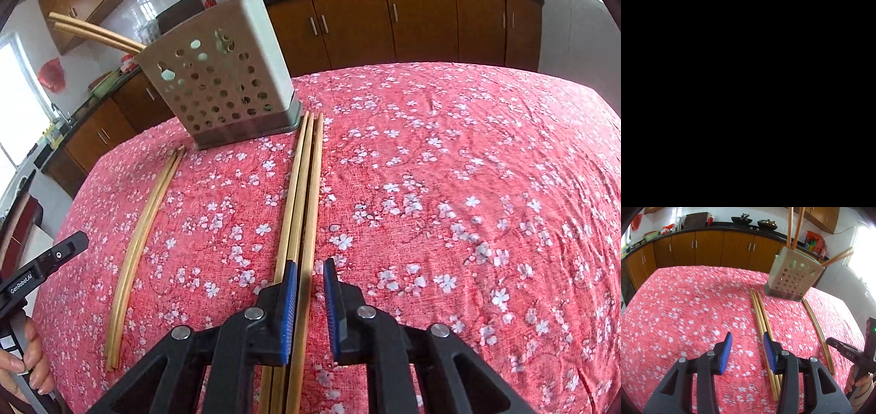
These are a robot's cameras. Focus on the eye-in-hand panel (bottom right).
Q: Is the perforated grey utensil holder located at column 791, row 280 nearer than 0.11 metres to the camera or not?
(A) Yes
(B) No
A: B
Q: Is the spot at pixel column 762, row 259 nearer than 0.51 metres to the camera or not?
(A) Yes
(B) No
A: B
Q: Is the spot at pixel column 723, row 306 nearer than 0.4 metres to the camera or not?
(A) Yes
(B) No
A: A
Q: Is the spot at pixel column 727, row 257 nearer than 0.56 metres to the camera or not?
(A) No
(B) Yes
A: A
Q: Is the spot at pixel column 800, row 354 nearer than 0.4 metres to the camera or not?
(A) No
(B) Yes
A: B
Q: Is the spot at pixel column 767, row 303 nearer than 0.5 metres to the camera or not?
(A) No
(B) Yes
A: B
